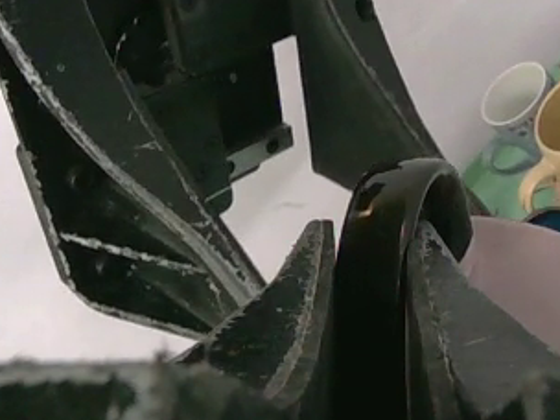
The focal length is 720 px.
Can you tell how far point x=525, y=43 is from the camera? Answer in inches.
Looks like 29.3 in.
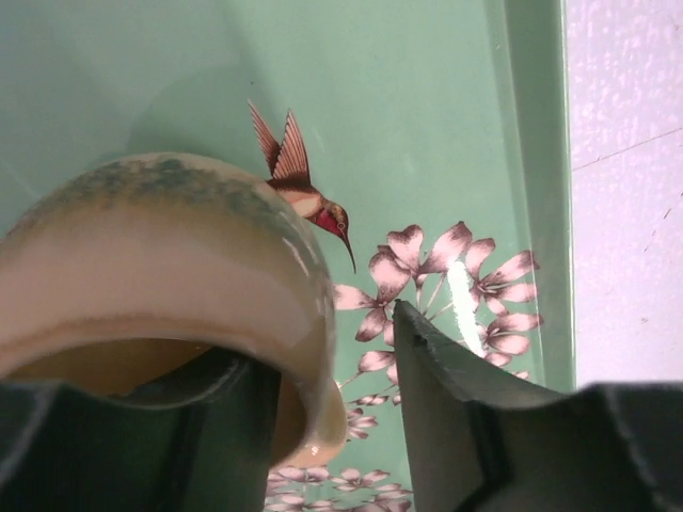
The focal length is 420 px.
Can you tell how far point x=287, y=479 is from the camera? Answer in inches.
Looks like 13.1 in.
